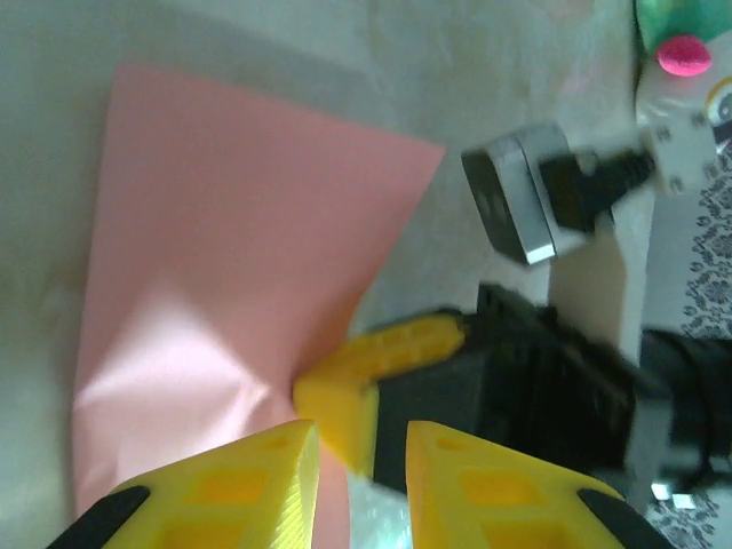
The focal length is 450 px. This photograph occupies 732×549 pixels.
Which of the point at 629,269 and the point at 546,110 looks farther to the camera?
the point at 546,110

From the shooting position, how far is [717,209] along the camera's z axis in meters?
0.56

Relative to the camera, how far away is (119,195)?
0.372 feet

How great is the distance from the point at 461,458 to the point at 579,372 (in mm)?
77

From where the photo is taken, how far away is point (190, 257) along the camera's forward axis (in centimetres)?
12.9

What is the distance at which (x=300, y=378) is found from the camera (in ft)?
0.53

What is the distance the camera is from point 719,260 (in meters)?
0.57

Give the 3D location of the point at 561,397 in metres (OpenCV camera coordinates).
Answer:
(0.063, 0.037, 0.140)

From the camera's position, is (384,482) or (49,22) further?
(384,482)

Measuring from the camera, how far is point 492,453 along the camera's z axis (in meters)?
0.07

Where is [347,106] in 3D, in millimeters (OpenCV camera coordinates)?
(-4, -63, 165)

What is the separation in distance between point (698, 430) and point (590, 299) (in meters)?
0.05

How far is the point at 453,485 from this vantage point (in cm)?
6.6

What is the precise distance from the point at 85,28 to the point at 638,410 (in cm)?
16.2

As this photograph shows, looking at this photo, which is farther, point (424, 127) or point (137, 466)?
point (424, 127)

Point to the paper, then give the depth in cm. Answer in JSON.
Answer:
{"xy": [229, 263], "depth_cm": 13.9}

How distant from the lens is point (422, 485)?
0.07 metres

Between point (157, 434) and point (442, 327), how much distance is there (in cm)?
9.8
